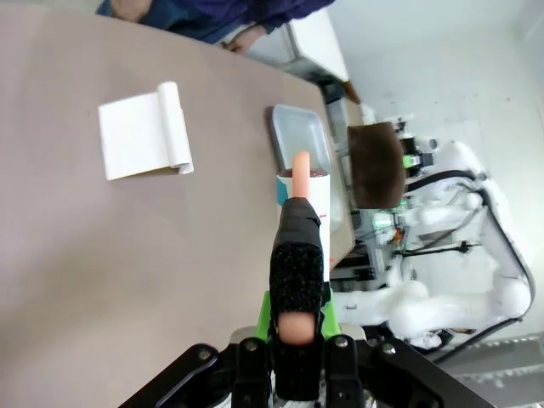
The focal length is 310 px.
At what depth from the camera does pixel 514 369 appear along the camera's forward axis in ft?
7.86

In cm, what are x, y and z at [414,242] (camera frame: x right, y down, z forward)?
(127.7, 30.8, 257.3)

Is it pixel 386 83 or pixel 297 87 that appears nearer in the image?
pixel 297 87

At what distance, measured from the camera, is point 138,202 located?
1.298 feet

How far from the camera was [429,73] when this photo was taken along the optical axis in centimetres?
297.6

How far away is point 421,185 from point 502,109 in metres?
3.03

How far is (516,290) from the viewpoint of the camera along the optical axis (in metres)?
0.59

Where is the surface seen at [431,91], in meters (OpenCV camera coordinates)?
(1.805, -1.333, 3.019)

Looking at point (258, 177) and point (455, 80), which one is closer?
point (258, 177)

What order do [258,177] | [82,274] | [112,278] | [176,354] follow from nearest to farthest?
[82,274], [112,278], [176,354], [258,177]

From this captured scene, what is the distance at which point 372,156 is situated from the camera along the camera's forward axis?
0.56 meters

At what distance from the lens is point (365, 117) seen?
231.9 centimetres

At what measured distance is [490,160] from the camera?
2.79 m

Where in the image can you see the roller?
[302,182]

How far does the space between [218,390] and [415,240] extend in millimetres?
2798

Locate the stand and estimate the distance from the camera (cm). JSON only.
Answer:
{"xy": [142, 132], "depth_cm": 36.4}

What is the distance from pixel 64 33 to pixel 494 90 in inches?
146.66

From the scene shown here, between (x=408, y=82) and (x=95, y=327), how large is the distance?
12.181 ft

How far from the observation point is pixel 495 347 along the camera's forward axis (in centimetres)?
291.0
